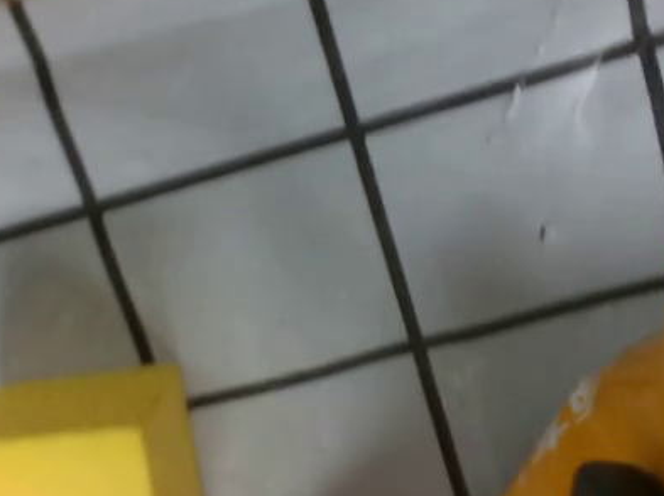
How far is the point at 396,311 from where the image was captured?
0.727 ft

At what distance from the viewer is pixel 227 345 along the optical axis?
0.225 meters

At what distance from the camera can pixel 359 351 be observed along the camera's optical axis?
0.225 meters

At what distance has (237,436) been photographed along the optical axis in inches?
9.05

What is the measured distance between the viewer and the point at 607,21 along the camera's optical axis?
212 mm

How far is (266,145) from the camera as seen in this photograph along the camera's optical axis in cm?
21.7

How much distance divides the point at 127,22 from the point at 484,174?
8.2 cm

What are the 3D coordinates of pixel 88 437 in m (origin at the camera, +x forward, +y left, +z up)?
(0.182, 0.044, -0.035)

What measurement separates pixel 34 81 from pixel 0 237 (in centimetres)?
3.5

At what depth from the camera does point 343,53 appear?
21.3 cm

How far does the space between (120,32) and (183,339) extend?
68 millimetres

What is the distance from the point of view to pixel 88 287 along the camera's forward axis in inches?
8.80

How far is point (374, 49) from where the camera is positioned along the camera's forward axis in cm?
21.3

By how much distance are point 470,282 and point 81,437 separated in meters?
0.087

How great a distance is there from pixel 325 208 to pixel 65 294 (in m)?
0.061

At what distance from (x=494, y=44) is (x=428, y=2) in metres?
0.016

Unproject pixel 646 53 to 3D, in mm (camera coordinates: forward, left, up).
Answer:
(212, -63, 39)

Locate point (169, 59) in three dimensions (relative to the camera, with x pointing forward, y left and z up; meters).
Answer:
(0.215, 0.034, 0.040)
